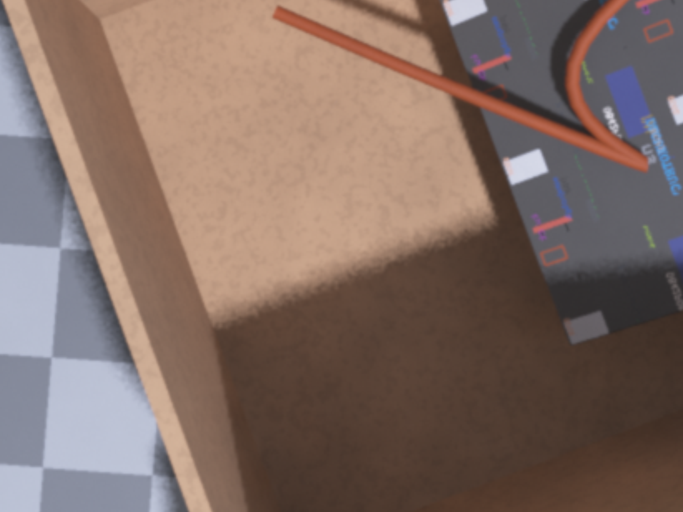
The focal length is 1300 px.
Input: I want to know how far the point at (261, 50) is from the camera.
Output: 65.4 centimeters
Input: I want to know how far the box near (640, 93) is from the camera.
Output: 57.7 centimeters
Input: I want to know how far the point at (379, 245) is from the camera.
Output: 65.7 centimeters
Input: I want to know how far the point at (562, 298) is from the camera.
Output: 60.1 centimeters
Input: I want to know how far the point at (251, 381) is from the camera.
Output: 65.7 centimeters
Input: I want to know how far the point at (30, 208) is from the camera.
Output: 65.6 centimeters
